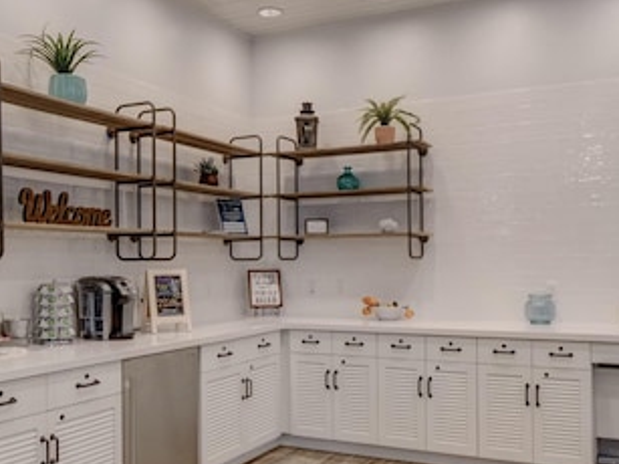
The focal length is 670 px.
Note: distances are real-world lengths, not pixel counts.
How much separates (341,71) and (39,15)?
7.31 feet

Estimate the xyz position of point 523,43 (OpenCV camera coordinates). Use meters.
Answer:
(1.45, -1.27, 4.51)

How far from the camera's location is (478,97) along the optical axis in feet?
15.2

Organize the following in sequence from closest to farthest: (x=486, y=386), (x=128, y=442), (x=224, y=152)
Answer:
1. (x=128, y=442)
2. (x=486, y=386)
3. (x=224, y=152)

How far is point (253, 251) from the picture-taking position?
5.21m

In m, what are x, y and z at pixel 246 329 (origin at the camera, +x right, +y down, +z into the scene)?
(-0.39, 0.62, 4.21)

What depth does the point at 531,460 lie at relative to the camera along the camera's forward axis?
12.3 ft

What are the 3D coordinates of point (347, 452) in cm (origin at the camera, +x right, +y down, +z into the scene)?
(26, 148, 437)

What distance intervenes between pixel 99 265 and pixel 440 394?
218 centimetres

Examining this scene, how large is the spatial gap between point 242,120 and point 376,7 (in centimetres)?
134

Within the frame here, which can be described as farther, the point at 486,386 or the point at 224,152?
the point at 224,152

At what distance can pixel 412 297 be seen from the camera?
475 centimetres

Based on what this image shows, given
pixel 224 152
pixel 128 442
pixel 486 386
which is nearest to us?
pixel 128 442

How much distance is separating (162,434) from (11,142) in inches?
66.4

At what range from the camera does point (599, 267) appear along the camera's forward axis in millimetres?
4181

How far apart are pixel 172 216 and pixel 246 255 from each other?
0.89m

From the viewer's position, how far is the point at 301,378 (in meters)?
4.49

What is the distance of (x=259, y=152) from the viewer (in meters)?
4.81

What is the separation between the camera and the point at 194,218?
4753 mm

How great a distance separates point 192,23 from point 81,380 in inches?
111

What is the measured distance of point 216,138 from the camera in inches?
199

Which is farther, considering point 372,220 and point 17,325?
point 372,220
